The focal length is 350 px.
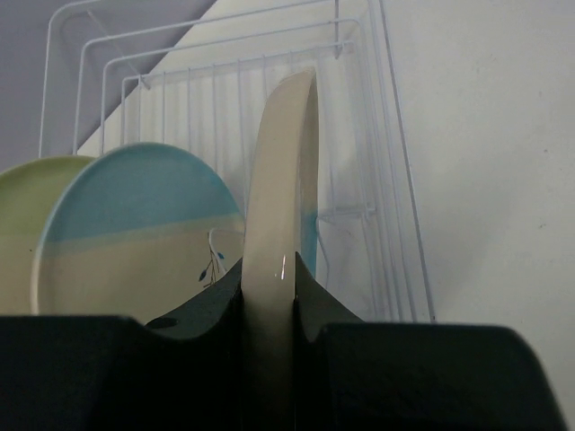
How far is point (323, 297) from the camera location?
0.096 meters

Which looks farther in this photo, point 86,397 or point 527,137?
point 527,137

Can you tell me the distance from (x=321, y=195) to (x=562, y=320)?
25.2cm

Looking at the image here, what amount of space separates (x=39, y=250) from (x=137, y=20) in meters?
0.316

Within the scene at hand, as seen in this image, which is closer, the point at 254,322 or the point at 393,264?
the point at 254,322

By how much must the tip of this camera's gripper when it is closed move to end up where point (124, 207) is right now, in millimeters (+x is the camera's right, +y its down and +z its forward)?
(-101, -24, 81)

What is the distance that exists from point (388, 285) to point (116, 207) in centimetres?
25.1

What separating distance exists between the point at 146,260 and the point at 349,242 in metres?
0.199

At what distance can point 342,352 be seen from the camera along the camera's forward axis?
3.3 cm

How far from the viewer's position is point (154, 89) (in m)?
0.427

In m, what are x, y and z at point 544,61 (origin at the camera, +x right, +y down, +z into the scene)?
(0.271, -0.164, 0.365)

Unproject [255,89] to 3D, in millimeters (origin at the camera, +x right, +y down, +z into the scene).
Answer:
(-36, -149, 408)

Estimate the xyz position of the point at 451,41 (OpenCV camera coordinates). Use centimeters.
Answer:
(18.3, -19.5, 38.5)

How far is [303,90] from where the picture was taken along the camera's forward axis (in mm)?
128

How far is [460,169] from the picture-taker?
1.172ft

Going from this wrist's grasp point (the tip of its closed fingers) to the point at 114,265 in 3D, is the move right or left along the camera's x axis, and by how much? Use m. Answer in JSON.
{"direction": "left", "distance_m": 0.102}

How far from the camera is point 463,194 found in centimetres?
35.2

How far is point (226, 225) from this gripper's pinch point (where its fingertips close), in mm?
188

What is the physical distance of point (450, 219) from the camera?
350 millimetres

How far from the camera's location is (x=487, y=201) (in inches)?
13.68

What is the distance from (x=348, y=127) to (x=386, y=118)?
0.137 feet

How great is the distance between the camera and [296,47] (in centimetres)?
41.2

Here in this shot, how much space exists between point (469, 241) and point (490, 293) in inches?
2.06

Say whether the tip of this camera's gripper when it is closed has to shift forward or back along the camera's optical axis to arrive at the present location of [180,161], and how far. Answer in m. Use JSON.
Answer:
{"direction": "forward", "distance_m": 0.130}

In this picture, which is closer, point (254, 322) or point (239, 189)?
point (254, 322)

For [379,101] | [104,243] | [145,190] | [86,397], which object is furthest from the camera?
[379,101]

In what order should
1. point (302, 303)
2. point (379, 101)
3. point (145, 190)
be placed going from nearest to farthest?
point (302, 303), point (145, 190), point (379, 101)
